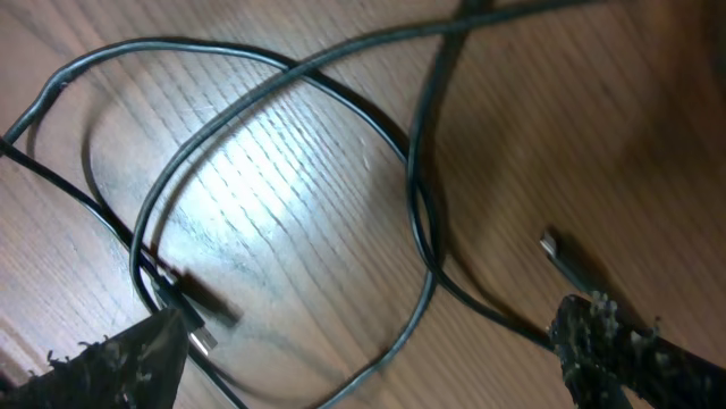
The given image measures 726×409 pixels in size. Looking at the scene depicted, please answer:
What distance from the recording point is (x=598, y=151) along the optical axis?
14.1 centimetres

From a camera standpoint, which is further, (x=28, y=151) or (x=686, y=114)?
(x=28, y=151)

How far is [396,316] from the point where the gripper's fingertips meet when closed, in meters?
0.086

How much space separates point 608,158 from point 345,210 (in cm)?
10.7

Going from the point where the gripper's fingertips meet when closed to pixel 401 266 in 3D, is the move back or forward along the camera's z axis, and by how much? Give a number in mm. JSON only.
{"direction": "forward", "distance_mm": 74}

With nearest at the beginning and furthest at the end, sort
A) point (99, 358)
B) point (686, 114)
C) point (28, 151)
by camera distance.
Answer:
point (99, 358), point (686, 114), point (28, 151)

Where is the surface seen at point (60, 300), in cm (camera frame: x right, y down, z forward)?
(-17.1, 5.6, 20.9)

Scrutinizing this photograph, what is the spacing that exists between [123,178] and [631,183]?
0.225m

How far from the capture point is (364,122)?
0.152m

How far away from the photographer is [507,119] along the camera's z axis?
0.143 metres

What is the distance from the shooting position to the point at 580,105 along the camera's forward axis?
0.138 metres

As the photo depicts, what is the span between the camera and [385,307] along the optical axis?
176mm

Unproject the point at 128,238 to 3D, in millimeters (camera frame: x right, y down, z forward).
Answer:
(-119, 18, 188)

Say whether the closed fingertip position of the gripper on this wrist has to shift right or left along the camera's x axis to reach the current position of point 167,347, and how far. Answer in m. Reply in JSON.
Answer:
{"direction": "left", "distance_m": 0.046}

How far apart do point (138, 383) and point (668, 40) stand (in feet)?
0.620

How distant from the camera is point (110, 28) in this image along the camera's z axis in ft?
0.519

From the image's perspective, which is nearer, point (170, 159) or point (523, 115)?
point (523, 115)

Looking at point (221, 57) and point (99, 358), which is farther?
point (221, 57)

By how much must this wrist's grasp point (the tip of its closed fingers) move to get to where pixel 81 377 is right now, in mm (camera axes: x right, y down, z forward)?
(-49, -4, -30)

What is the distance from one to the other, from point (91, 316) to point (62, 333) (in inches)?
1.07

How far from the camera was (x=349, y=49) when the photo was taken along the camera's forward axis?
143mm

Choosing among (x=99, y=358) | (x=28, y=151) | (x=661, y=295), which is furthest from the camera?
(x=28, y=151)

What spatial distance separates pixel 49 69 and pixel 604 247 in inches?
10.14

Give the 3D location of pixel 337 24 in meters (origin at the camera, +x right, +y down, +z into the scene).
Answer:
(-0.009, -0.070, 0.143)

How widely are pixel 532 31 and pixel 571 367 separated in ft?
0.372

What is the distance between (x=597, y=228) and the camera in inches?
5.88

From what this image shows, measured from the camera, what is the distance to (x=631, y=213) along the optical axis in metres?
0.146
